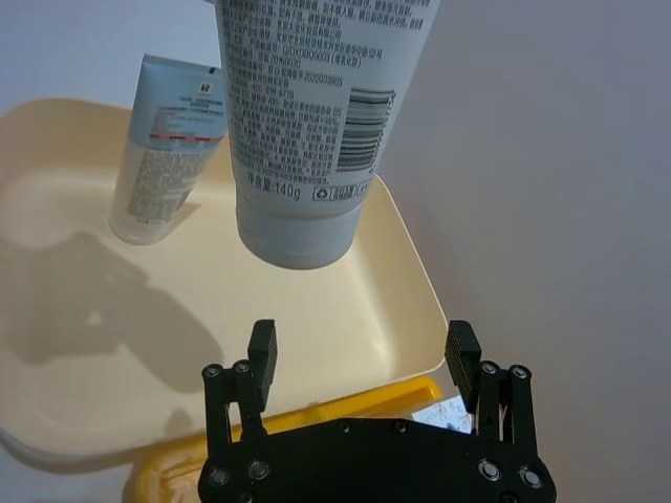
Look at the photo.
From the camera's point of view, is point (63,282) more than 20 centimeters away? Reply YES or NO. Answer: YES.
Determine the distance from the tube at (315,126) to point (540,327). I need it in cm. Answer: It comes to 31.6 centimeters.
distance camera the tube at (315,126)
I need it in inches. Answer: The tube at (315,126) sits about 4.4 inches away.
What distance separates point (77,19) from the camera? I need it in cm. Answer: 41.9 centimeters or so.
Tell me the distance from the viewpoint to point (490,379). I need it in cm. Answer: It's 14.4 centimeters away.
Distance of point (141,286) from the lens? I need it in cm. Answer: It's roughly 33.3 centimeters from the lens.
